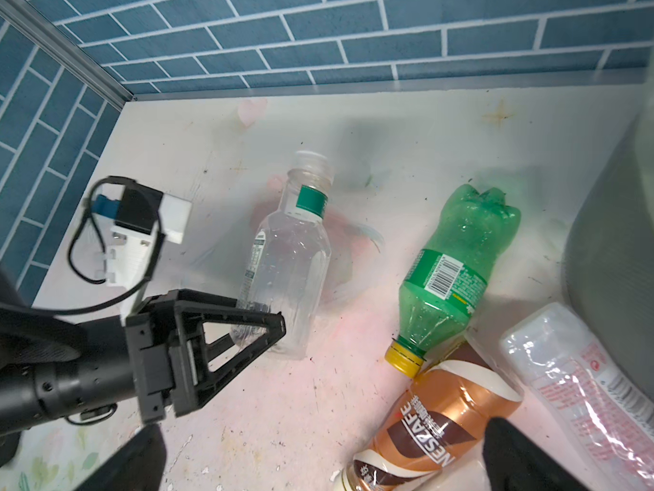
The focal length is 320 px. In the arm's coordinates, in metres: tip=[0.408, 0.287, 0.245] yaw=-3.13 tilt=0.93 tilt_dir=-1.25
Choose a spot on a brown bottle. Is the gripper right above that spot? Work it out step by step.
Brown bottle: pixel (435, 423)
Going straight down, the gripper lands at: (407, 413)
Error right in the image ~ 0.020 m
Error up in the image ~ -0.006 m
Image right, in the arm's axes = (cos(yaw), sin(yaw)) = (cos(-3.13), sin(-3.13)) = (-1.000, -0.012)
Image up, in the arm's axes = (-sin(yaw), cos(yaw)) = (0.012, -1.000)
Move = error right * image right + error up * image up = 0.020 * (-1.000, -0.012) + (-0.006) * (0.012, -1.000) = (-0.020, 0.006) m
New position = tip + move = (0.408, 0.287) + (-0.020, 0.006) = (0.388, 0.293) m
Distance to move = sqrt((-0.020)**2 + 0.006**2) = 0.021 m
Lined up (within 0.02 m)? 0.021 >= 0.02, so no
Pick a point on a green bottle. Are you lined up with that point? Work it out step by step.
Green bottle: pixel (442, 290)
Going straight down, the gripper lands at: (407, 413)
Error right in the image ~ 0.038 m
Error up in the image ~ 0.083 m
Image right, in the arm's axes = (cos(yaw), sin(yaw)) = (cos(-3.13), sin(-3.13)) = (-1.000, -0.012)
Image up, in the arm's axes = (-sin(yaw), cos(yaw)) = (0.012, -1.000)
Move = error right * image right + error up * image up = 0.038 * (-1.000, -0.012) + 0.083 * (0.012, -1.000) = (-0.037, -0.083) m
New position = tip + move = (0.408, 0.287) + (-0.037, -0.083) = (0.371, 0.204) m
Distance to move = sqrt((-0.037)**2 + (-0.083)**2) = 0.091 m
Lined up (within 0.02 m)? 0.091 >= 0.02, so no
